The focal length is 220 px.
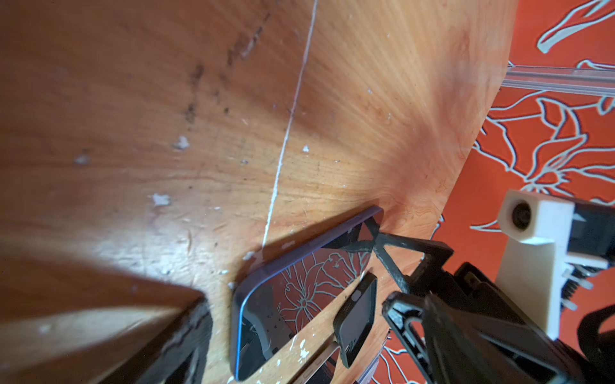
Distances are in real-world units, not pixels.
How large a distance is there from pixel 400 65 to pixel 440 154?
0.213 metres

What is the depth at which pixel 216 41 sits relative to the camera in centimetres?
6.4

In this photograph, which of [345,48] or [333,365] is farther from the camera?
[333,365]

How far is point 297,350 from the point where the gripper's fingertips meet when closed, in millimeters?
127

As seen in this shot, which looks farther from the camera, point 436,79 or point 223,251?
point 436,79

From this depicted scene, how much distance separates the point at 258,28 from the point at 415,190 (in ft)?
0.866

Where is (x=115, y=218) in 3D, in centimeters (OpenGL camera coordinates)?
(-5.6, -0.9, -6.1)

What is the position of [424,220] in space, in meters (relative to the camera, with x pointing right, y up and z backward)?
(0.206, -0.062, -0.398)

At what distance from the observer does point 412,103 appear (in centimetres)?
17.9

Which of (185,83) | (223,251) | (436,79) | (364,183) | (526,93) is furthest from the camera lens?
(526,93)

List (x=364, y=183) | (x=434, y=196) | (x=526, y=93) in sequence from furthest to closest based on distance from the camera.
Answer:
(x=526, y=93)
(x=434, y=196)
(x=364, y=183)

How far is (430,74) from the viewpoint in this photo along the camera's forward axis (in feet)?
0.603

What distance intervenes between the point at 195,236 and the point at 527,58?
0.706 meters

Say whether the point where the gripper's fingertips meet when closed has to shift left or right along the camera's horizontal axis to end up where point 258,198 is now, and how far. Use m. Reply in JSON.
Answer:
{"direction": "left", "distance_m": 0.023}

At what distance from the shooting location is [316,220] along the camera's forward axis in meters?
0.137

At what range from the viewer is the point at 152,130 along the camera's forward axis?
0.061 meters

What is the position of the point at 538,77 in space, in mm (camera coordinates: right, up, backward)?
(516, 230, -492)

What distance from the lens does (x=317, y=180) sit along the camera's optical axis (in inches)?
4.87

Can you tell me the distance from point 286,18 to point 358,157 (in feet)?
0.297

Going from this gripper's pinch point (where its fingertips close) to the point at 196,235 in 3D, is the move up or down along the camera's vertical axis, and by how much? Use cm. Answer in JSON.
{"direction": "up", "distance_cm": 3.3}

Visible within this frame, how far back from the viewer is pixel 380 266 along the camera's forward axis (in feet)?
0.950

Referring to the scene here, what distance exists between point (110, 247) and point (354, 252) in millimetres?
157

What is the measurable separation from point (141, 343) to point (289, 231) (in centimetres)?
7.2

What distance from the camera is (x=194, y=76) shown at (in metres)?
0.063

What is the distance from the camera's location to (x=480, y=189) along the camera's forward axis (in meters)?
0.556

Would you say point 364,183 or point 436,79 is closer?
point 364,183

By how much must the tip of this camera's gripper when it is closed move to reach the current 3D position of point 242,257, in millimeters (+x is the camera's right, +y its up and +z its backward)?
(-32, 19, -8)
